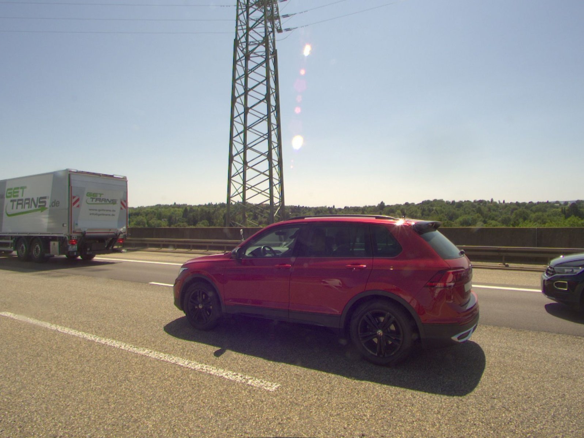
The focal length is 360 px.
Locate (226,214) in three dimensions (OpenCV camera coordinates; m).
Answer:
(-8.75, -0.56, 47.78)

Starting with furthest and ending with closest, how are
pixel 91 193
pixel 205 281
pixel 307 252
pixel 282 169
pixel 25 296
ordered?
pixel 282 169
pixel 91 193
pixel 25 296
pixel 205 281
pixel 307 252

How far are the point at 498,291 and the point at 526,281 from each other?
2.39 m

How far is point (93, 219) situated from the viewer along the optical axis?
47.1 feet

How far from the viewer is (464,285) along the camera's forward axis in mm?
3803

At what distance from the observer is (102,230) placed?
14742mm

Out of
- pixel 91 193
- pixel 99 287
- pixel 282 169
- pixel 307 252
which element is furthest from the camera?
pixel 282 169

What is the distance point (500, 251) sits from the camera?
42.9 ft

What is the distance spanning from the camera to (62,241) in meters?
14.2

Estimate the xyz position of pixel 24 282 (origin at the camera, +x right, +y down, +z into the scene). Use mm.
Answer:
(-7312, 1666, 9557)

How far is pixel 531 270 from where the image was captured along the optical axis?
12.2 m

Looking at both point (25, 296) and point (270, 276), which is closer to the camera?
point (270, 276)

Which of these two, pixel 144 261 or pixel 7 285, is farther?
pixel 144 261

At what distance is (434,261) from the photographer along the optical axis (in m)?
3.80

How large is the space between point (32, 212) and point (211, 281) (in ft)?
46.6

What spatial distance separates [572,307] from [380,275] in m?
4.60

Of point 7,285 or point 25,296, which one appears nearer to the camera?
point 25,296

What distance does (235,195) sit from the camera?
4751 centimetres

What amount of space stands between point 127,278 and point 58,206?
5.96m

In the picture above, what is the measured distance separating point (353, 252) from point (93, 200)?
44.2ft

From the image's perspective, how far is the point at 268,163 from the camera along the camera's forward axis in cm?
4668

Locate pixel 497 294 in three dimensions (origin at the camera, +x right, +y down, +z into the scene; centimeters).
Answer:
(464, 164, 823)

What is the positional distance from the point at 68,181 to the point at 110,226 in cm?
285
